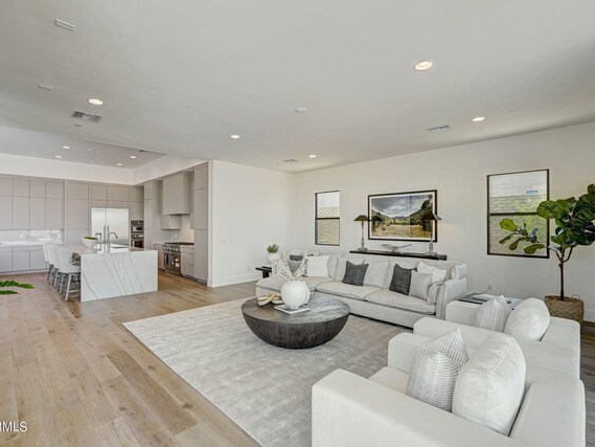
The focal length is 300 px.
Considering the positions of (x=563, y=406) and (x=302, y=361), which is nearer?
(x=563, y=406)

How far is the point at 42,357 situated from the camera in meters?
3.13

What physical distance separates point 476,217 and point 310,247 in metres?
4.03

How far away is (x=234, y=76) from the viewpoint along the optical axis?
3015mm

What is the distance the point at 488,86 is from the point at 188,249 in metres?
7.08

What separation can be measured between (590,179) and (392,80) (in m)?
3.75

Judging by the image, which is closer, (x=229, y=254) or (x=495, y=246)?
(x=495, y=246)

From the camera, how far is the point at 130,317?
452cm

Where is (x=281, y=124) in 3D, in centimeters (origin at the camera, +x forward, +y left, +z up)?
(445, 24, 148)

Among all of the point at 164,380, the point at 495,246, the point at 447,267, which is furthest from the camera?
the point at 495,246

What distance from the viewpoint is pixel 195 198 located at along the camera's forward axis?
7.36 meters

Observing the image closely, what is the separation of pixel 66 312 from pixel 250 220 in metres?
4.14

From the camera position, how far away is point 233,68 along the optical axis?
2858 mm

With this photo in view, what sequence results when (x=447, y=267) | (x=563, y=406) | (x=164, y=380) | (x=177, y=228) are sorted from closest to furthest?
(x=563, y=406) → (x=164, y=380) → (x=447, y=267) → (x=177, y=228)

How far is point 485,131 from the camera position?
4.92 metres

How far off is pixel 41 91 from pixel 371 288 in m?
5.03

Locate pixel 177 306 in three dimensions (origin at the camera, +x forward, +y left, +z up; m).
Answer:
(5.20, 2.13, -1.46)

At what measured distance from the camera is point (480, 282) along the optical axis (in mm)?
5564

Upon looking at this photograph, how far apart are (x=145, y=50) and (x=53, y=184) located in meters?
8.50

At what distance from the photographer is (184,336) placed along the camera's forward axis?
3.77m

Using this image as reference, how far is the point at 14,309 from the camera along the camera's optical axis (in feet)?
15.7

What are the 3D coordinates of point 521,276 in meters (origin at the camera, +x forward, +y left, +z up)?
(5.15, -3.74, -0.89)

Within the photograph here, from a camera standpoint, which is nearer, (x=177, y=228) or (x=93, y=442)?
(x=93, y=442)
